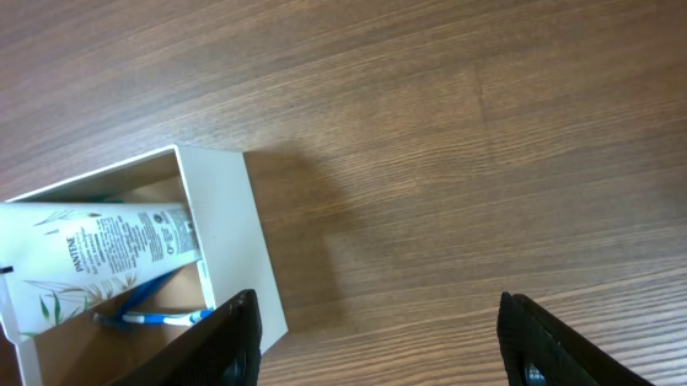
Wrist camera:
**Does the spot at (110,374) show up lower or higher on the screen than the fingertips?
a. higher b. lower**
b

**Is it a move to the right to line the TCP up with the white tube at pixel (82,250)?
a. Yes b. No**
b

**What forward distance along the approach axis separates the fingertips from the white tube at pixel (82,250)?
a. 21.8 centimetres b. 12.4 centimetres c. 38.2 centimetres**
b

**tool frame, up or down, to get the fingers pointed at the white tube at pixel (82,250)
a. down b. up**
a

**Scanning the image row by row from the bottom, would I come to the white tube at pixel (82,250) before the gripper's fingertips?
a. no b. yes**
a

